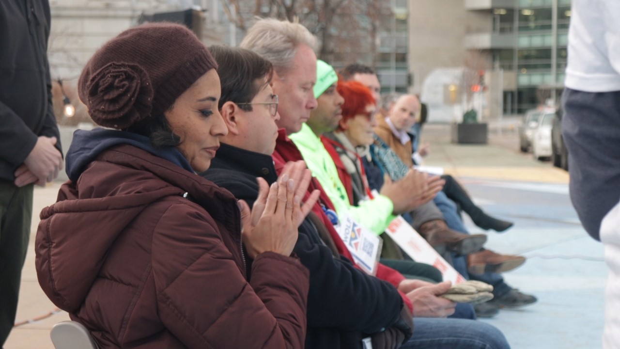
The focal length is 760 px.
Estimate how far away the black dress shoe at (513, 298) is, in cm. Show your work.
Edge pixels: (489, 302), (532, 295)
Real size across the line of sight ~ 30.1 cm
Apparent size = sqrt((532 - 489)**2 + (302 - 295)**2) = 44 px
Distance = focal length * real size / apparent size = 760 * 30.1 / 44 = 519.9 cm
